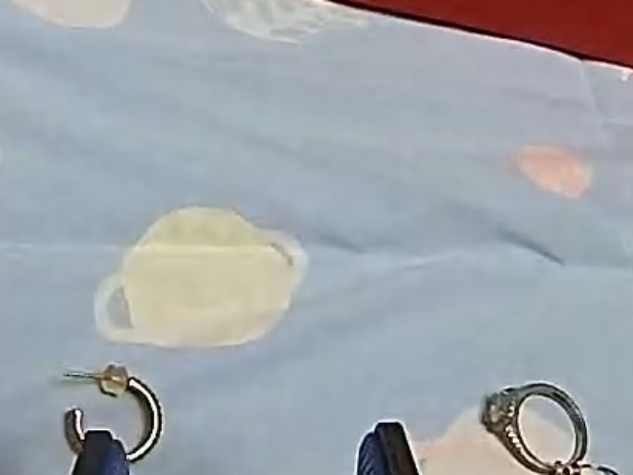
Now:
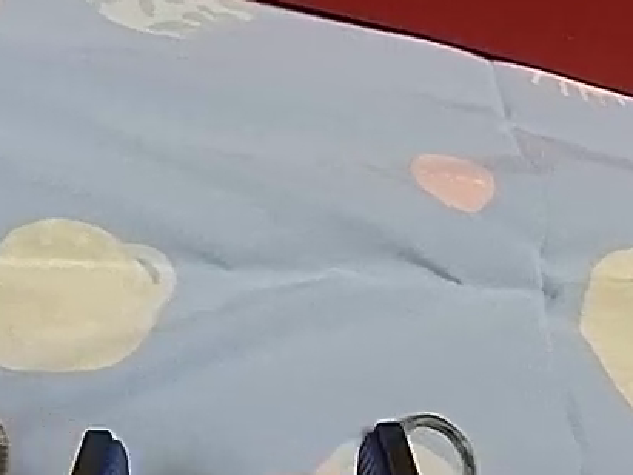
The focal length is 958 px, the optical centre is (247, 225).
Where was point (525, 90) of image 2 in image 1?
[615, 85]
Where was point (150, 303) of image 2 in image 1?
[285, 284]
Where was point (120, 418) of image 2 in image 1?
[260, 388]
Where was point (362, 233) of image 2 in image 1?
[473, 219]
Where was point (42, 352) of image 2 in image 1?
[185, 329]
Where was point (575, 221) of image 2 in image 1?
out of view
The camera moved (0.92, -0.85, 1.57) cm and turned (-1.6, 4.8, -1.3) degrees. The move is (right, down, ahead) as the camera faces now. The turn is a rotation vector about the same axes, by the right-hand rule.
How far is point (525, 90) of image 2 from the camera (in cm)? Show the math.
Match in image 1: (615, 85)
Lens distortion: too large to triangulate
Estimated depth ≈ 24.4 cm
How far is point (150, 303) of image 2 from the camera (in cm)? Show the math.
Match in image 1: (285, 284)
Lens distortion: small
With the camera's turn undone = (285, 284) rotated by (1.6, -4.8, 1.3) degrees = (204, 257)
Disparity in x = 204 - 150 = 54 px
Pixels from centre = 204 - 247 = -43 px
Depth = (focal length × move right - pixels from centre × move ahead) / disparity = (958 × 0.92 - (-43) × 1.57) / 54 = (881.36 - (-67.51)) / 54 = 948.87 / 54 = 17.6 cm
